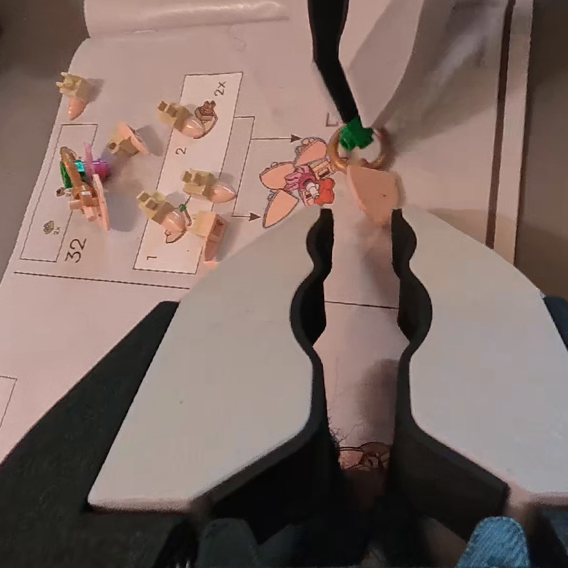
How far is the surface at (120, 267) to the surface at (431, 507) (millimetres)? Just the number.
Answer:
140
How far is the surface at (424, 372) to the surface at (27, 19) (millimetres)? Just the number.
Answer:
254
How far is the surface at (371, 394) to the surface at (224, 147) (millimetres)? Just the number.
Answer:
97
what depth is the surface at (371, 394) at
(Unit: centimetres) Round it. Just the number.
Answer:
14
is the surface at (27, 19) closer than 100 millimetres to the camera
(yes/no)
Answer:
no
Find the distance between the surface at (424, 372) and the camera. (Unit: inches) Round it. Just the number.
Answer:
3
